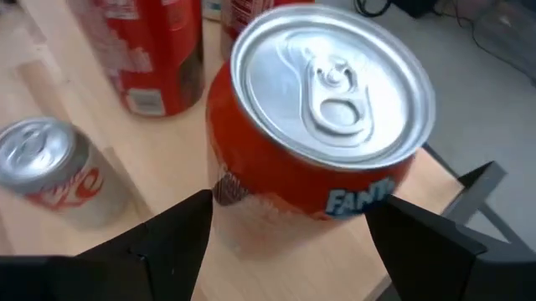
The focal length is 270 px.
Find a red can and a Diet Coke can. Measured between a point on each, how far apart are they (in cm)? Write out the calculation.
Red can: at (144, 33), depth ≈ 12.7 cm
Diet Coke can: at (56, 170), depth ≈ 19.3 cm
Difference in the image plane ≈ 11.6 cm
Depth difference = 19.3 - 12.7 = 6.6 cm
Distance = √(difference in the image plane² + depth difference²) = √(11.6² + 6.6²) = 13.3 cm
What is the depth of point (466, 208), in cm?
18.7
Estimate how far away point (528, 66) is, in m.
1.900
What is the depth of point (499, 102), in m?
1.704
